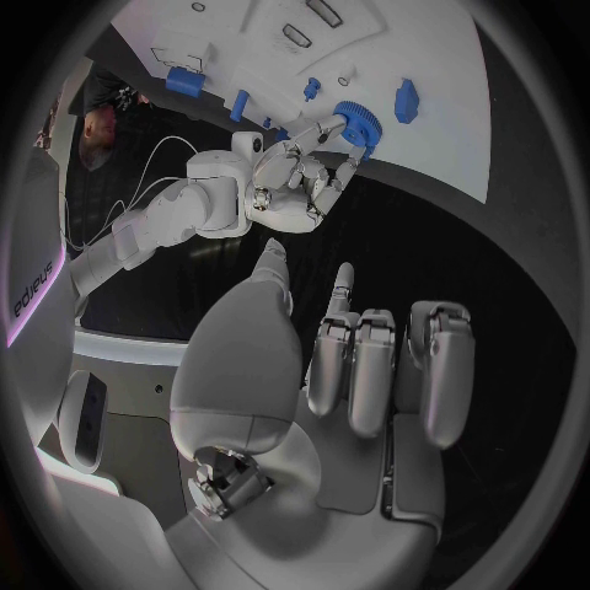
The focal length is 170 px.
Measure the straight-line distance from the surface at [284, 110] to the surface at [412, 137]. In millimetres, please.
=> ~177 mm
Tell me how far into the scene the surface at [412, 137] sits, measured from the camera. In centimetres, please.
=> ~11.9 cm
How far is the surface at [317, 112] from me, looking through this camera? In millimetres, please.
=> ~181 mm
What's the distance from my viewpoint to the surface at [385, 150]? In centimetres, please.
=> ~17.7 cm
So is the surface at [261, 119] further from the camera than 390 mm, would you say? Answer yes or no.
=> no
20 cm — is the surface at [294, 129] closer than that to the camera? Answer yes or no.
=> no
